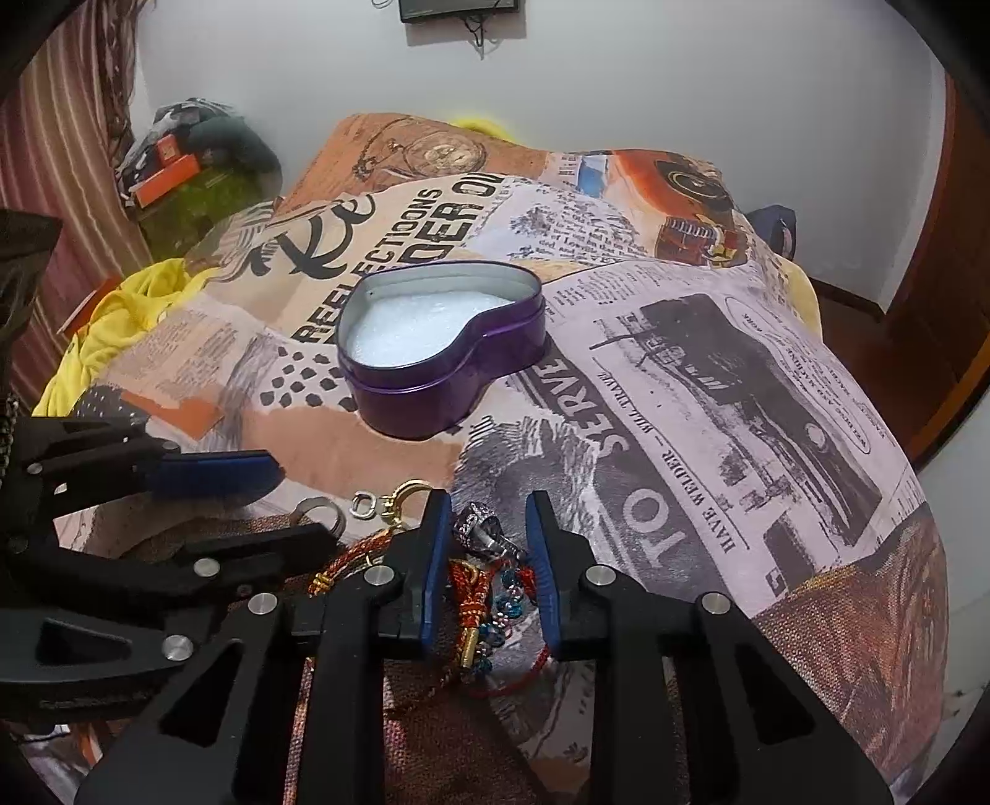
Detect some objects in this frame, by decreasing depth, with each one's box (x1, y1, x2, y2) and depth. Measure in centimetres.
yellow cloth: [450, 117, 515, 144], 109.9 cm
purple heart-shaped tin: [337, 261, 546, 440], 14.2 cm
gold ring: [380, 479, 433, 528], 13.3 cm

